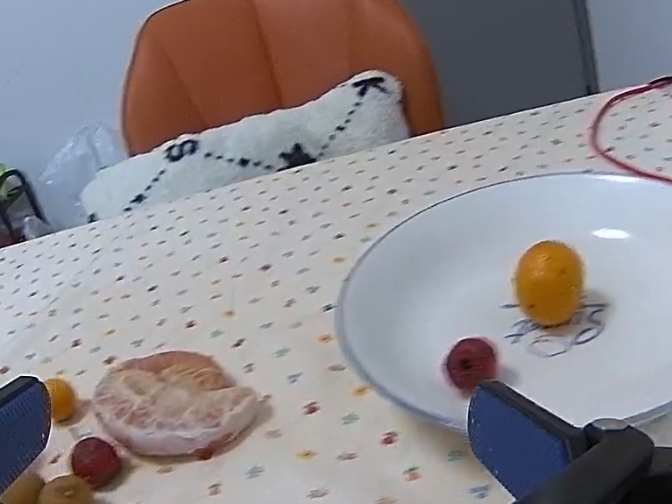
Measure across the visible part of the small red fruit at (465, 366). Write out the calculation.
Physical size ≈ 2.3 cm
Endpoints: (447, 377), (494, 349)
Size in pixels = sqrt((494 - 447)^2 + (377 - 349)^2) = 55 px
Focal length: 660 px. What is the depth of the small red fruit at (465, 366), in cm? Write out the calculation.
Depth = focal length * physical size / size in pixels = 660 * 2.3 / 55 = 27.6 cm
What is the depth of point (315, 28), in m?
0.976
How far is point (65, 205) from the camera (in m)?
2.131
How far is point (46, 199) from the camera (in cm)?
214.0
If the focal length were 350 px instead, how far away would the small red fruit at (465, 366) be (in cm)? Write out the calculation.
Depth = focal length * physical size / size in pixels = 350 * 2.3 / 55 = 14.6 cm
